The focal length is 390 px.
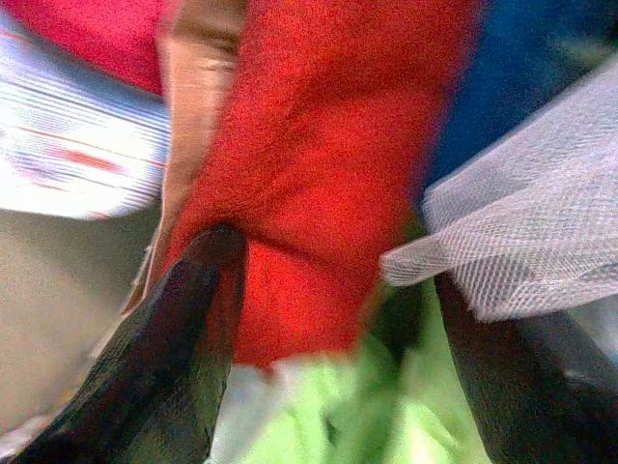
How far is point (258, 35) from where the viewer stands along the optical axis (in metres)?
0.082

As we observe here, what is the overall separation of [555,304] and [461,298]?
0.050ft

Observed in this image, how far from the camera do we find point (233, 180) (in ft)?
0.308

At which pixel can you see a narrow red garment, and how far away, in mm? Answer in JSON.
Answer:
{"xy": [328, 174], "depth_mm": 100}

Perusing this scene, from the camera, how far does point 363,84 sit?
90mm

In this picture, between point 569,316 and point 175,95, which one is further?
point 175,95

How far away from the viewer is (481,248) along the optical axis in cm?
7.1

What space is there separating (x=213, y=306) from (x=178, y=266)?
0.039 ft

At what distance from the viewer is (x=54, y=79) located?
0.332 feet

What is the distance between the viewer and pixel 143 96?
10.4cm

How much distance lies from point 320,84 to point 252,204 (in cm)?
3.3

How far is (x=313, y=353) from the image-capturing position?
0.121 metres

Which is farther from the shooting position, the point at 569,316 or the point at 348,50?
the point at 348,50

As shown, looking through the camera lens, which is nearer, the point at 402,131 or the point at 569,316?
the point at 569,316

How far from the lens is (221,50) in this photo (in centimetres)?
9.2

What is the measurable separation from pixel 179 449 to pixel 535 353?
58mm

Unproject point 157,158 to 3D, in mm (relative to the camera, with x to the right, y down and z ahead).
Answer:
(-42, -20, 110)

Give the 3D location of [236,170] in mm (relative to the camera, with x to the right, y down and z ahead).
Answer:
(-17, -14, 93)
